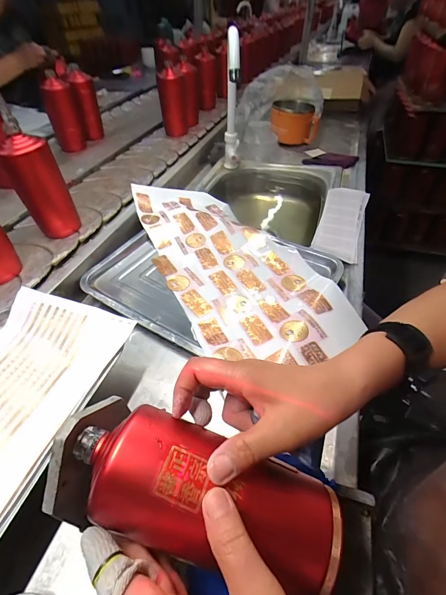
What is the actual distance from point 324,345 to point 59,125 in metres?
1.010

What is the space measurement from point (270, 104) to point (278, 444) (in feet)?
3.458

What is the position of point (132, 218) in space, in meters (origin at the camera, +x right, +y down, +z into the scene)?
(-0.192, -0.169, 0.655)

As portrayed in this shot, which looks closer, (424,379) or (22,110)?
(424,379)

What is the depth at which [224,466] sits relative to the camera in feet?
0.659

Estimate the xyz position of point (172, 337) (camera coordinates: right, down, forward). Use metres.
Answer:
(-0.072, 0.057, 0.441)

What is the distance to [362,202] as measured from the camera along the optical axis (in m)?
0.701

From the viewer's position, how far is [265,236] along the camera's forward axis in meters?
0.594

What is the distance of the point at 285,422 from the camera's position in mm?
213

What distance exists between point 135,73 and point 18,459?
2184 mm

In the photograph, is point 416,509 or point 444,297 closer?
point 416,509

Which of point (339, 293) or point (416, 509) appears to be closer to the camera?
point (416, 509)

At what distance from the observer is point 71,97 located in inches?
36.17

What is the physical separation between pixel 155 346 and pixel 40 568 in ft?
0.836

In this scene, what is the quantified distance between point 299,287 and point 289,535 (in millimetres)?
350

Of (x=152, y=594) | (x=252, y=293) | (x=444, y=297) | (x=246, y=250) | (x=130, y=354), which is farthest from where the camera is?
(x=246, y=250)

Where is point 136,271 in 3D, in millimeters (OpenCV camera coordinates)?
(-159, -48, 570)

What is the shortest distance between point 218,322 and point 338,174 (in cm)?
61.6

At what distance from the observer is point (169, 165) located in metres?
0.869

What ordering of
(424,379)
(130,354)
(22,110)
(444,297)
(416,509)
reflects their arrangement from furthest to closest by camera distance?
(22,110) > (130,354) > (444,297) > (424,379) > (416,509)

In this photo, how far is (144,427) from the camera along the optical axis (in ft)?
0.787

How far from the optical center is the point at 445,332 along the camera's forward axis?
31.0cm

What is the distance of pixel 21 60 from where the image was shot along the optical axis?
1369 millimetres
